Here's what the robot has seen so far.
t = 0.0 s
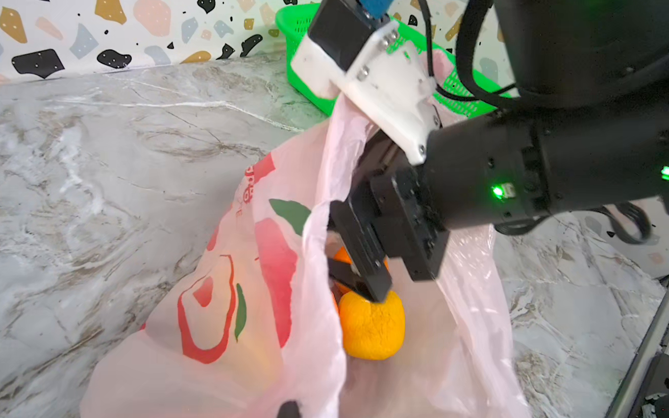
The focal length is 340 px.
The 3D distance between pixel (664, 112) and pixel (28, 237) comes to four hundred forty-nine millimetres.
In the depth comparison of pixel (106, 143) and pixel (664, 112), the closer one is pixel (664, 112).
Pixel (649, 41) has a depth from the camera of one hundred nineteen millimetres.
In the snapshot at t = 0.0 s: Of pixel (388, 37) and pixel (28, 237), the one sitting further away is pixel (28, 237).
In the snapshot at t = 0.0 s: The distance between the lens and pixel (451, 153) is one hundred eighty-four millimetres.
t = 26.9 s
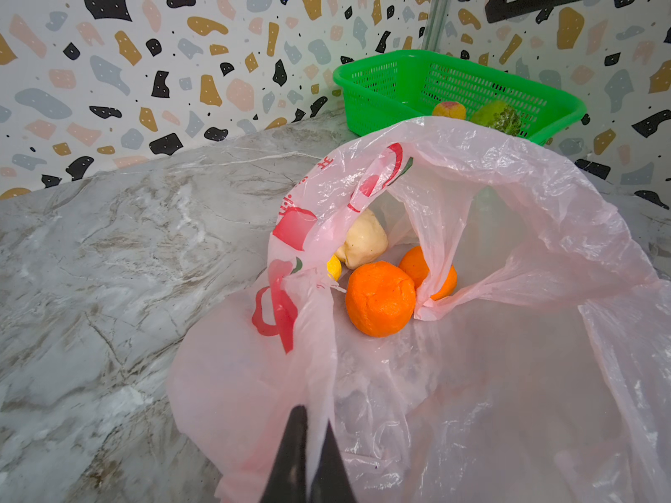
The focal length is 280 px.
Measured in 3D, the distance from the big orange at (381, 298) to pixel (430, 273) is fifty millimetres.
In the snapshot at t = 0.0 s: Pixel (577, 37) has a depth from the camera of one hundred twenty-one millimetres.
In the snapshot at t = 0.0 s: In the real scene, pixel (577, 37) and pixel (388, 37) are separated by eighty-eight millimetres, point to point.
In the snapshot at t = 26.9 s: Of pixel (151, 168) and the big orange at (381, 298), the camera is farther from pixel (151, 168).
